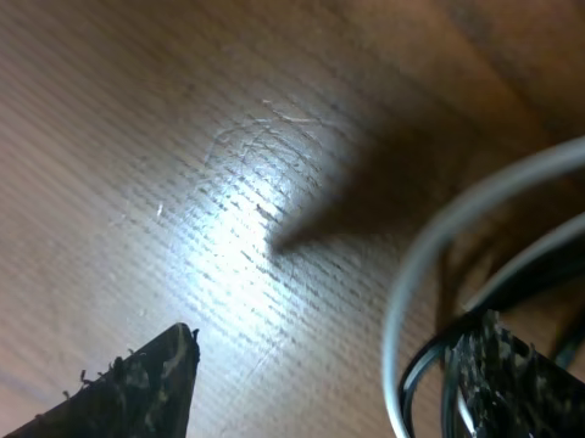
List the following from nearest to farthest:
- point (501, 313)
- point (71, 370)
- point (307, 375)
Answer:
point (501, 313)
point (307, 375)
point (71, 370)

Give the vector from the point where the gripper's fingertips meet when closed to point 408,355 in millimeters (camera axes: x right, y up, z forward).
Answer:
(29, -7, 21)

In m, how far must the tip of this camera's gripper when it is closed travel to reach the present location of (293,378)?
0.042

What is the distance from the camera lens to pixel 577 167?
3.38 inches

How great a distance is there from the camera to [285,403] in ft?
0.448

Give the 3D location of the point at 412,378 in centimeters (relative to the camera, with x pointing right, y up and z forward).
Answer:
(3.6, -4.8, 11.7)

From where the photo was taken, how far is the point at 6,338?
16.7cm

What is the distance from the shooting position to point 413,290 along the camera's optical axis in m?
0.108

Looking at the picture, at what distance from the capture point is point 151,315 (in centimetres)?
14.0

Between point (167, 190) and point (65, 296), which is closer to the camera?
point (167, 190)

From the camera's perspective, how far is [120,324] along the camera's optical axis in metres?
0.146

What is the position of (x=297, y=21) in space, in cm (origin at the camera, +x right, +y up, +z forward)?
(0.1, 4.7, 9.3)

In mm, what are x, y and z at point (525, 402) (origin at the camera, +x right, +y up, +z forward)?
(39, -30, 63)

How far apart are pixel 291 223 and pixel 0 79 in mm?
98

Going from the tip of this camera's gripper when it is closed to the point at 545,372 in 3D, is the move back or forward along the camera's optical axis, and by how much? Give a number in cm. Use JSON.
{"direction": "back", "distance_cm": 3.1}

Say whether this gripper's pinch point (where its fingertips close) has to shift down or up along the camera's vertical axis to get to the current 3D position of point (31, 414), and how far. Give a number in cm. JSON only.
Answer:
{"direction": "down", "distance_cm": 5.2}

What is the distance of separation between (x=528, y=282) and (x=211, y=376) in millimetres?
107

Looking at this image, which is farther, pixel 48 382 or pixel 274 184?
pixel 48 382

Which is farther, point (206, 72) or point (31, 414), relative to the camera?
point (31, 414)

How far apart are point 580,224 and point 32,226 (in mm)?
167

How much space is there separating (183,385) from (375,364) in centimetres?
5.9

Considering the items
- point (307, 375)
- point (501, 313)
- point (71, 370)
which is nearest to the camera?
point (501, 313)

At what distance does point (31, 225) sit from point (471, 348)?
0.143 m

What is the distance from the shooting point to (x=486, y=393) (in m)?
0.078

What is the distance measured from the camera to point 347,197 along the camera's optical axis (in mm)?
104

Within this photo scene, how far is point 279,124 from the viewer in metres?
0.103

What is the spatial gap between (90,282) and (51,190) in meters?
0.034
